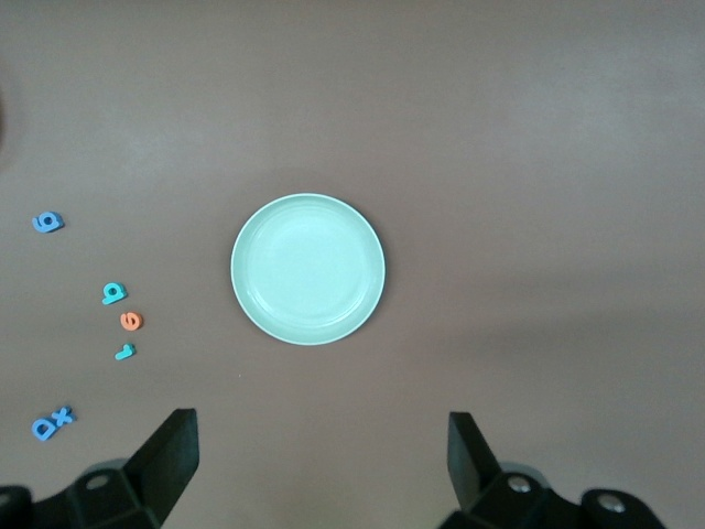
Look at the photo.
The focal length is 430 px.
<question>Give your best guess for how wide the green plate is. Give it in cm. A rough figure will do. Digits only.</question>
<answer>20</answer>
